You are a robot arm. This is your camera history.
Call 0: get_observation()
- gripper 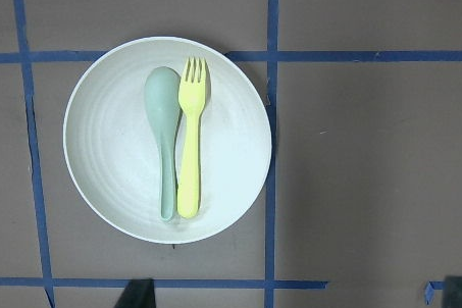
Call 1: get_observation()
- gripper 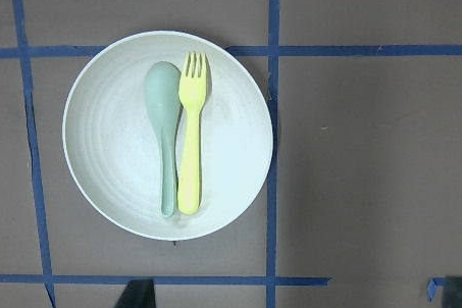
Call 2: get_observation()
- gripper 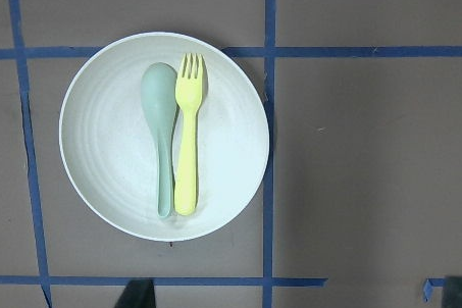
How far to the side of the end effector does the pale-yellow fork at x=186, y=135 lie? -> left by 93 millimetres
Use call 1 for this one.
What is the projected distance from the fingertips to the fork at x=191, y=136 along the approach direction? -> 307 millimetres
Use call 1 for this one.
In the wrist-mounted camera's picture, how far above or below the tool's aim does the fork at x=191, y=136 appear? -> up by 12 millimetres
